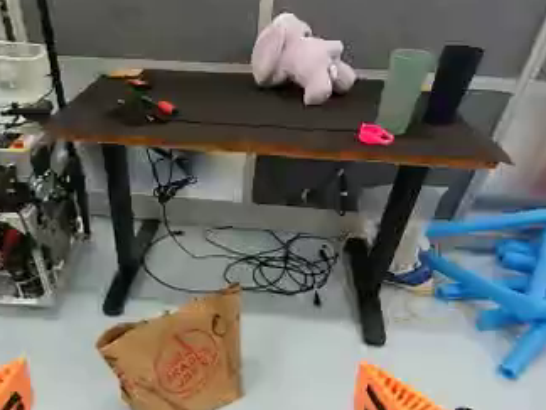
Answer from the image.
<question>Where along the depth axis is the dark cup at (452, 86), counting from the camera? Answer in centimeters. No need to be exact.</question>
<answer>About 115 centimeters.</answer>
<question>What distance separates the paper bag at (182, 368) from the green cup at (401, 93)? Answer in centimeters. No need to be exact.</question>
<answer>About 83 centimeters.</answer>
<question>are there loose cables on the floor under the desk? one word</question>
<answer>Yes</answer>
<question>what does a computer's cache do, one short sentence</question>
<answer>It keeps frequently used data close at hand so it can be accessed faster.</answer>
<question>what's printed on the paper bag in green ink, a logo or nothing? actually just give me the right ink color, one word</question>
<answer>Red</answer>
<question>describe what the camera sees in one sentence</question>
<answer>A dark-topped desk with a pale pink plush toy, two cups and a few small items on it stands over tangled black cables, with a brown paper bag on the floor in front and blue foam-like tubes to the right.</answer>
